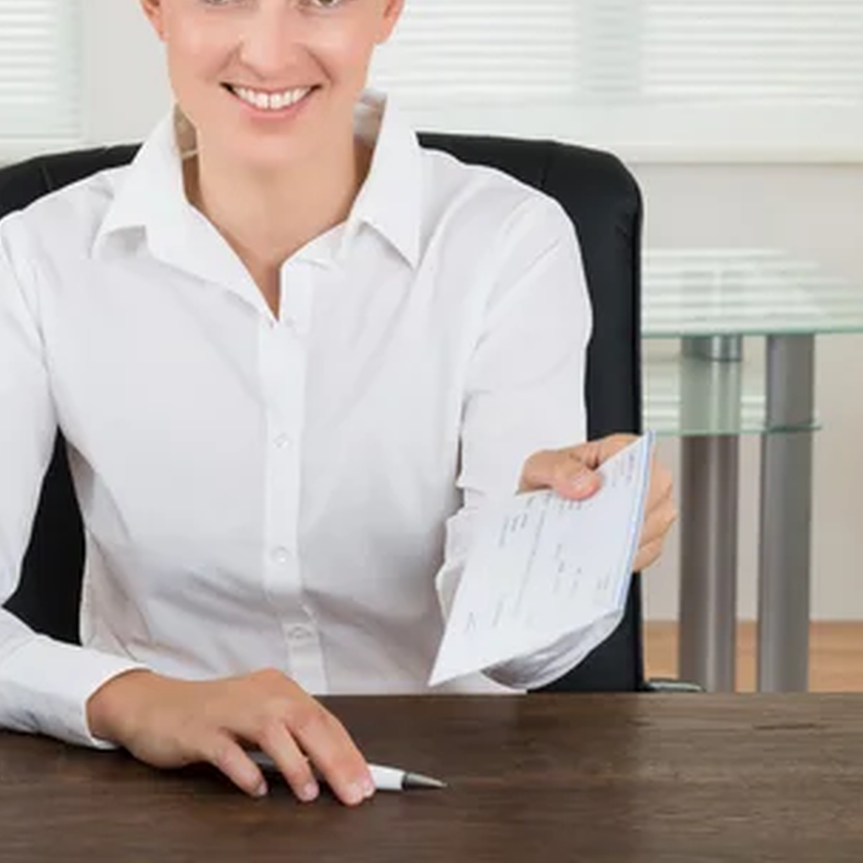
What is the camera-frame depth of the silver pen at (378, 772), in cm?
139.8
